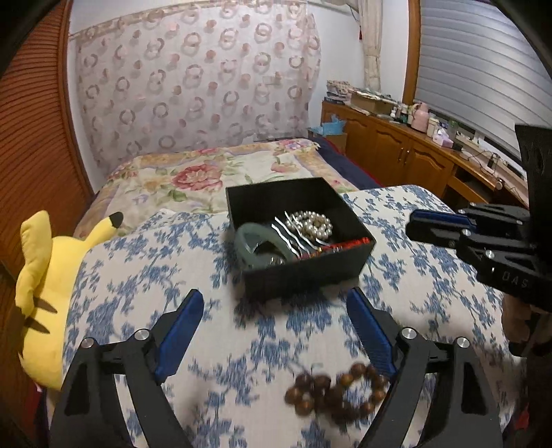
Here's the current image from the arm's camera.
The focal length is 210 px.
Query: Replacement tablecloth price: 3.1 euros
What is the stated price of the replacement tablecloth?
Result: 3.1 euros
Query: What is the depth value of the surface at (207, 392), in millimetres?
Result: It's about 131 millimeters away.
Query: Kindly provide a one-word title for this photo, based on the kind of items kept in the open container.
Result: Jewellery
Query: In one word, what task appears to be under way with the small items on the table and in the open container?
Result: Sorting
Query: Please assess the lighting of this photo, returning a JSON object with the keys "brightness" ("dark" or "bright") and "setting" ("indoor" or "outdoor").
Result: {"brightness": "bright", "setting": "indoor"}
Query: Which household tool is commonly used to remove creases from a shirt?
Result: A clothes iron
